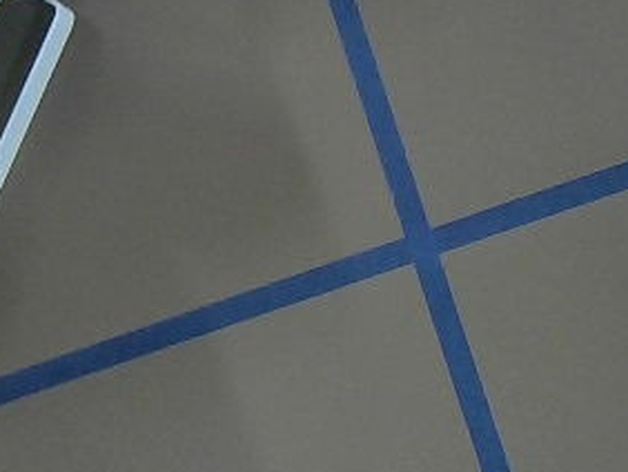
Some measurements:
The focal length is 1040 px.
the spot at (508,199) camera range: 0.380m
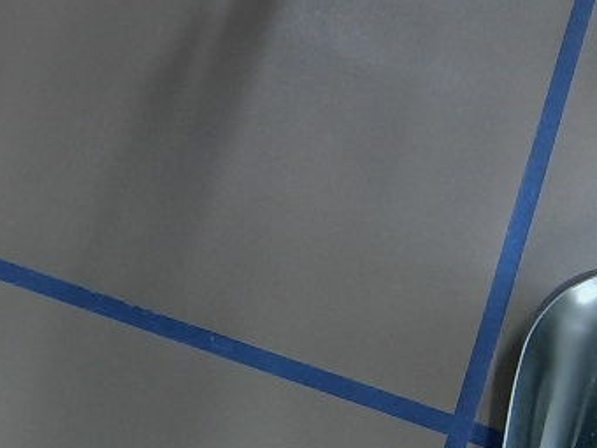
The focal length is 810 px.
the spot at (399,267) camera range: 0.403m
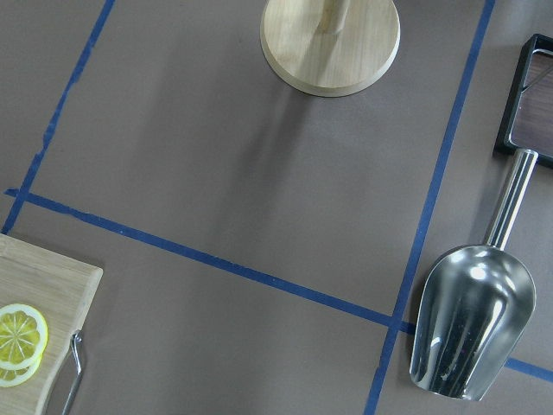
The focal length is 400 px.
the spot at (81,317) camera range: 0.382m
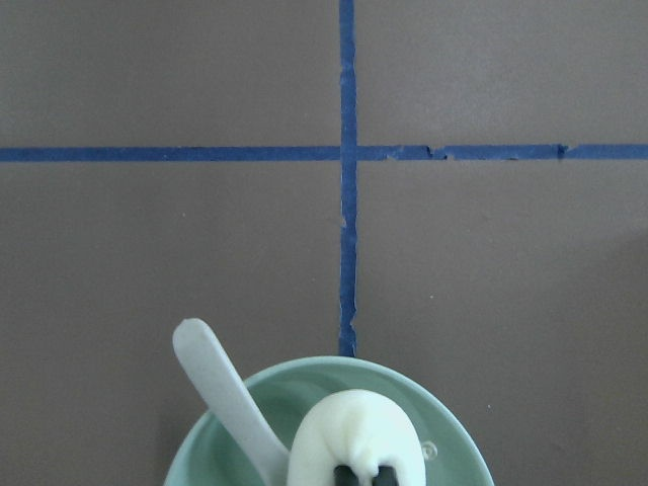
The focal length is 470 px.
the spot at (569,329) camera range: 0.257m
